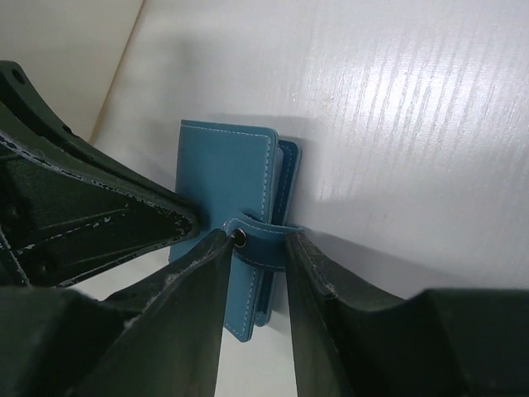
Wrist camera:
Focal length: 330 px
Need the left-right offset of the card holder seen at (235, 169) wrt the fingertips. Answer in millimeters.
left: 11 millimeters
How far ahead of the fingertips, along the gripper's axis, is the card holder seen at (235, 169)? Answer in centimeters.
3.1 centimeters
